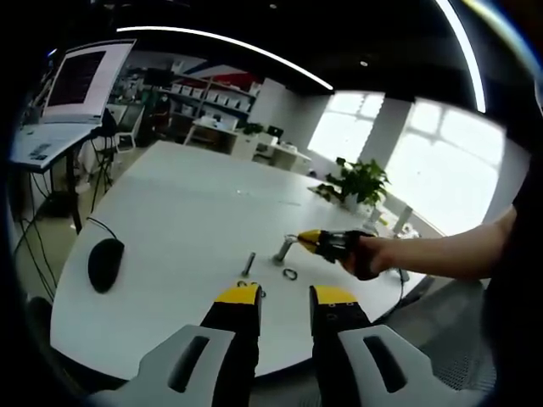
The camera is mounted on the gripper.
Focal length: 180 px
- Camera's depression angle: 22 deg
